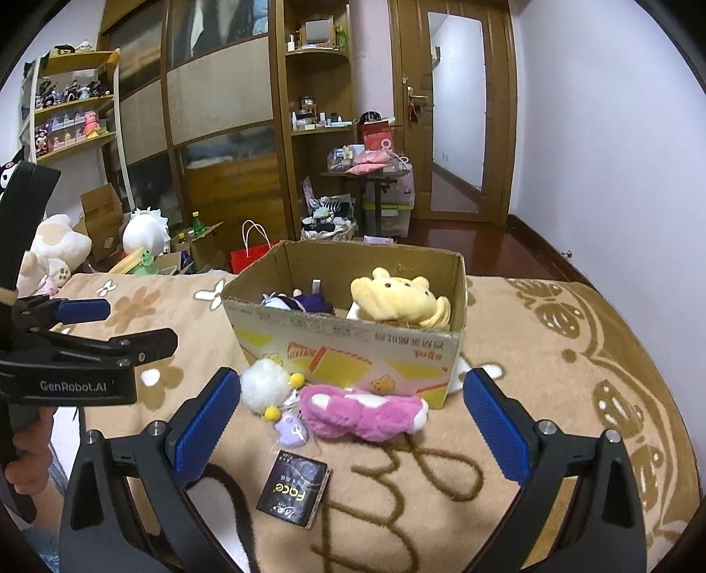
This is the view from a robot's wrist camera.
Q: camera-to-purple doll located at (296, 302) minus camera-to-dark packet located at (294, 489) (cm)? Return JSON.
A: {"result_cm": 16.9}
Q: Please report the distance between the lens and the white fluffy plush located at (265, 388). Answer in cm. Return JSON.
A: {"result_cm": 25.5}
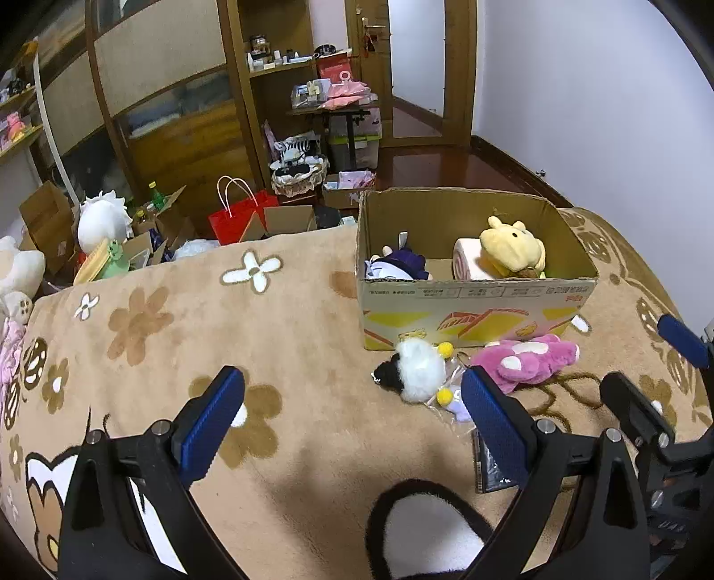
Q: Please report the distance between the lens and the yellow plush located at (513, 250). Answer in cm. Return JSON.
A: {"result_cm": 24.4}
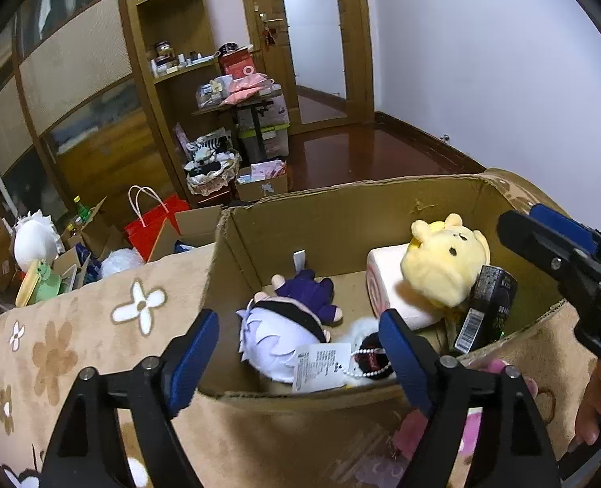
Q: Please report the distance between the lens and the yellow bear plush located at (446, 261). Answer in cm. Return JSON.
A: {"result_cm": 14.2}
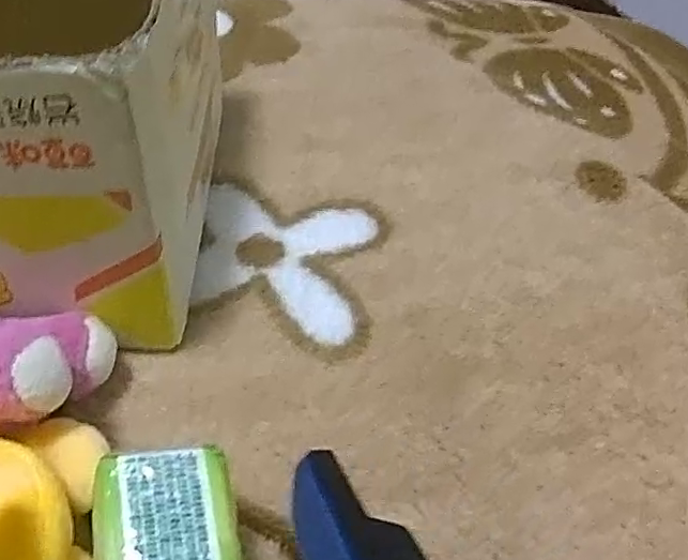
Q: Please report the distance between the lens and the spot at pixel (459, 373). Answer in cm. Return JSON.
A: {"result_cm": 21.5}
